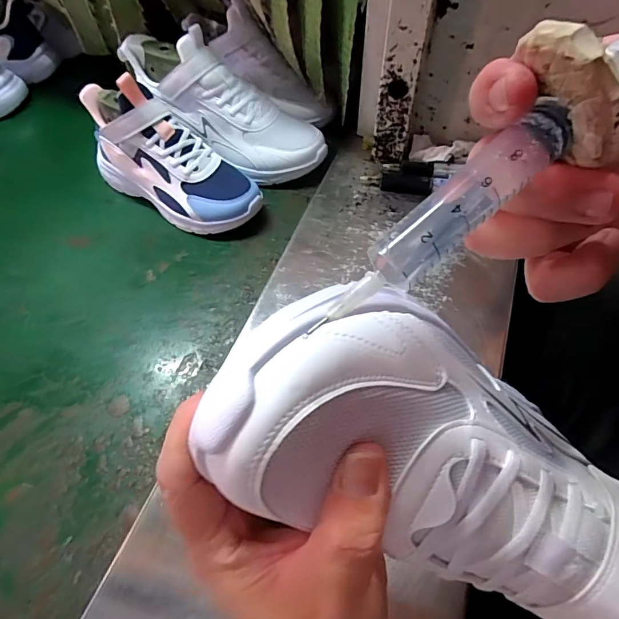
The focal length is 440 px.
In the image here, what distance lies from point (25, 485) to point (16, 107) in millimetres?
623

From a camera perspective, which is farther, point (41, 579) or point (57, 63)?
point (57, 63)

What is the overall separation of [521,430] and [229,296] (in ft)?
1.13

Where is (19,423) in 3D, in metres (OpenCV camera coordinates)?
(-0.265, 0.104, 0.400)

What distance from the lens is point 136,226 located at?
21.59 inches

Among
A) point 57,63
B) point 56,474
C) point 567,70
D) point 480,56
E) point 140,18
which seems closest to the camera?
point 567,70

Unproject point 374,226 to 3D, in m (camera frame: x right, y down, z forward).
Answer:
(0.074, -0.093, 0.495)

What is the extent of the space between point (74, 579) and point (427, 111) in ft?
1.90

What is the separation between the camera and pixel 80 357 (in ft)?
1.45

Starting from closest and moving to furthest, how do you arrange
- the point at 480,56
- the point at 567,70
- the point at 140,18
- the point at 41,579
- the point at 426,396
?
the point at 567,70
the point at 426,396
the point at 41,579
the point at 480,56
the point at 140,18

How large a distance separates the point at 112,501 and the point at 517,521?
0.32 m

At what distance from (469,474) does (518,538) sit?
1.31 inches

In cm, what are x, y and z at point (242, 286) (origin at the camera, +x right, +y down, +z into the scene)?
(-7.4, -2.5, 48.9)

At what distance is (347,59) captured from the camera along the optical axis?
512 mm

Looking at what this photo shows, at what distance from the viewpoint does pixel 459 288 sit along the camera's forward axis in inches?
17.62

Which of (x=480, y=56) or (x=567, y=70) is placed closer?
(x=567, y=70)

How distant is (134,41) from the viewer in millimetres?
556

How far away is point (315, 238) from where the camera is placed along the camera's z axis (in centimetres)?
48.6

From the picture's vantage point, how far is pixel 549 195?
0.439ft

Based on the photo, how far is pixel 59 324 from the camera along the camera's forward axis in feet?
1.53

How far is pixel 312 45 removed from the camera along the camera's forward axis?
1.745ft

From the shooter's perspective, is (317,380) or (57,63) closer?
(317,380)

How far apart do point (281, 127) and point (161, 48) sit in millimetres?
181
